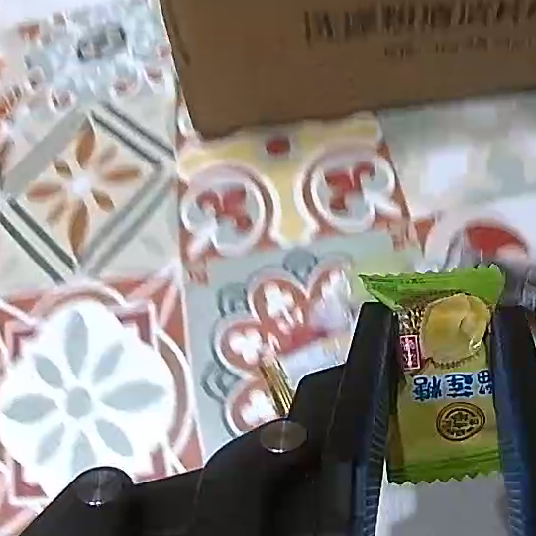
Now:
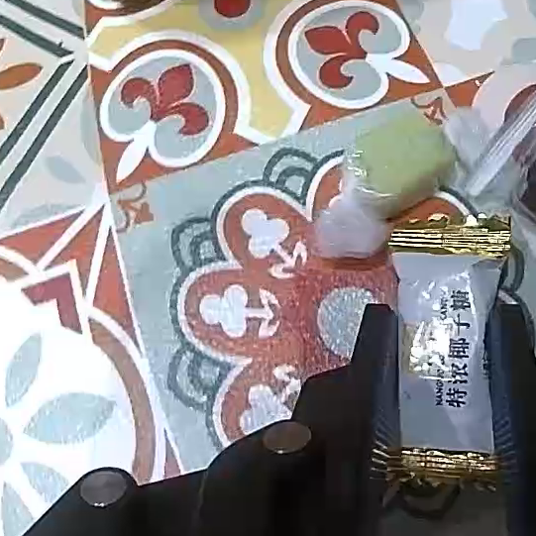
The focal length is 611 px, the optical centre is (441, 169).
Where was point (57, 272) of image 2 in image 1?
[140, 306]
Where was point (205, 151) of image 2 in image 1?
[247, 245]
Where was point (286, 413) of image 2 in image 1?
[282, 414]
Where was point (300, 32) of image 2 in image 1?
[321, 172]
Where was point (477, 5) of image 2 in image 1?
[448, 161]
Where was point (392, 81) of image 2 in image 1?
[377, 212]
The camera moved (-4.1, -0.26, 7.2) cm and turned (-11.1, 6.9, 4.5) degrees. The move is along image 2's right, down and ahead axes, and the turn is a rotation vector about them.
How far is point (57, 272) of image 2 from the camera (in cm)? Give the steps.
Match in image 1: (140, 306)
Lens distortion: too large to triangulate
Depth: about 12.3 cm
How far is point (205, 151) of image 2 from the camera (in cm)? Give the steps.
Match in image 1: (247, 245)
Lens distortion: too large to triangulate
Depth: about 14.4 cm
